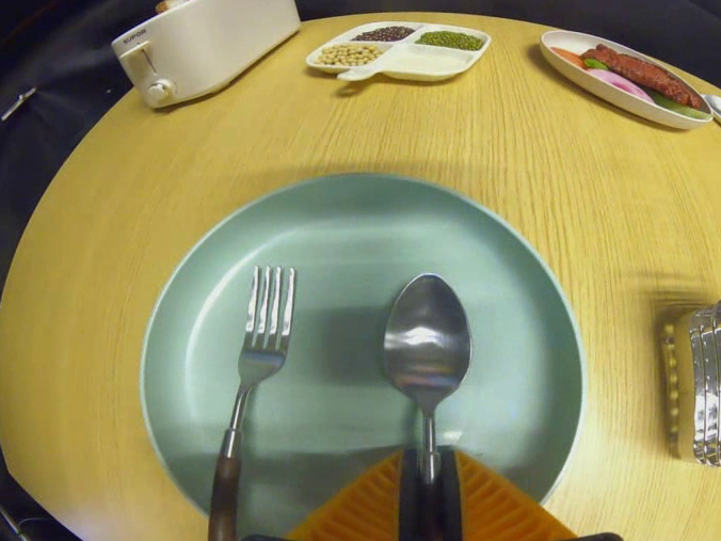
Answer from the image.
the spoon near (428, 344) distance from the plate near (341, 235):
81 mm
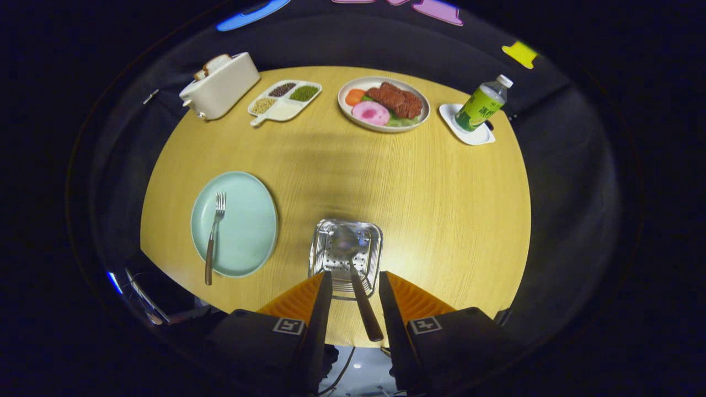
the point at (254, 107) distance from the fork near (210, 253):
386 mm
